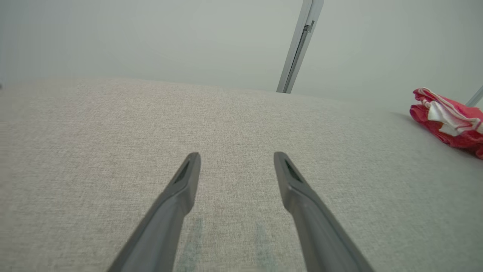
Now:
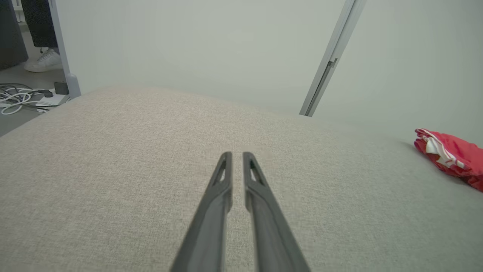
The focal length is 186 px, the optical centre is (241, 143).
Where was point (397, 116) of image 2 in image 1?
[379, 82]
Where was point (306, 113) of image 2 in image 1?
[284, 89]
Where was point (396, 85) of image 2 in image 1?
[377, 48]
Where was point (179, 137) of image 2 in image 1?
[100, 153]
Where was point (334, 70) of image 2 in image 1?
[312, 35]
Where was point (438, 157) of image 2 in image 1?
[441, 125]
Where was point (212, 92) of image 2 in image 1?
[172, 75]
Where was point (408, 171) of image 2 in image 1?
[416, 152]
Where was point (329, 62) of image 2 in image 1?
[306, 26]
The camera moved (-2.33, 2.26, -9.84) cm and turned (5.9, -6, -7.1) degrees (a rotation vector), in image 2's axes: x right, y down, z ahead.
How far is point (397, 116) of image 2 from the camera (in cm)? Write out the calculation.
In image 1: (379, 82)
Lens distortion: too large to triangulate
Estimated depth ≈ 82.2 cm
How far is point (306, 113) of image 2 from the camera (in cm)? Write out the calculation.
In image 1: (284, 89)
Lens distortion: small
Corrected for the turn = (284, 89) rotated by (-5.9, 6, 7.1) degrees = (309, 115)
Shift in x = 309 - 306 = 3 px, too small to triangulate
Estimated depth ≈ 83.9 cm
